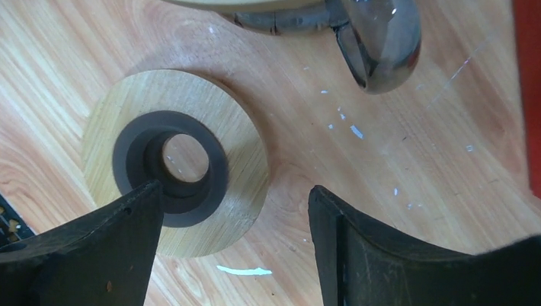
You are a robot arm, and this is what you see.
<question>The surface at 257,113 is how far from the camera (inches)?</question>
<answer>Roughly 6.8 inches.</answer>
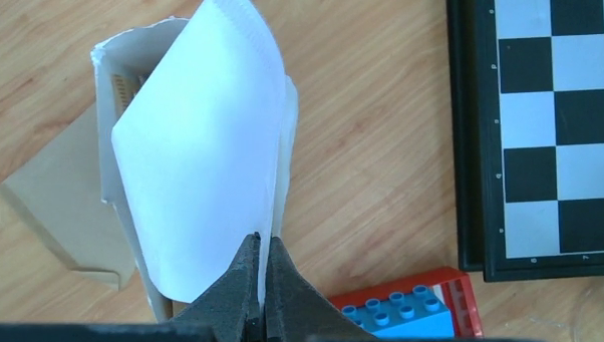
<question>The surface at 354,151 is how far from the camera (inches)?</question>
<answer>Roughly 12.7 inches.</answer>
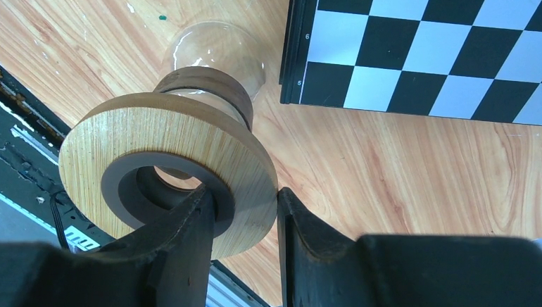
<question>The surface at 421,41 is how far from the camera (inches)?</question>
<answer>Roughly 8.5 inches.</answer>
